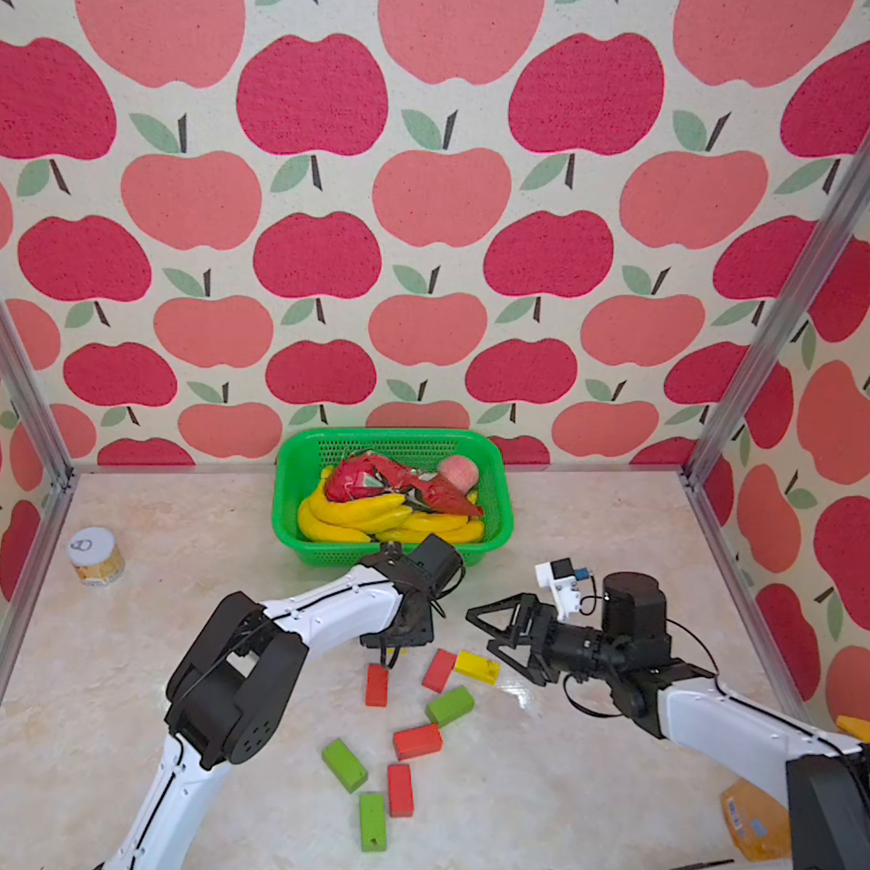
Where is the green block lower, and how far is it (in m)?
(373, 823), 0.826 m
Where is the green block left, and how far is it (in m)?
(340, 758), 0.879 m
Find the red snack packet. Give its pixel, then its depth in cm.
(354, 476), 110.4 cm
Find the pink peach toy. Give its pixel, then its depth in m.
(462, 470), 1.138 m
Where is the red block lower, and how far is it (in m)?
(400, 776), 0.863 m
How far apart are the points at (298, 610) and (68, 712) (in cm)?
49.6
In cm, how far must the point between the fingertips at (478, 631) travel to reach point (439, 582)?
9.1
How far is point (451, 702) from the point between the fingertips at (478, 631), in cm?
12.8
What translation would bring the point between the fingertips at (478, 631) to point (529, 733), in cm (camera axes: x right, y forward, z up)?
8.1, 5.5, -14.9
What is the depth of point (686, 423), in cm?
120.0
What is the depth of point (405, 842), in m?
0.827
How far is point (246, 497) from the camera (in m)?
1.205
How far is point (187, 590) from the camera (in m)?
1.071
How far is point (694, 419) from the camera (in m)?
1.194
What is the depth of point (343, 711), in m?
0.940
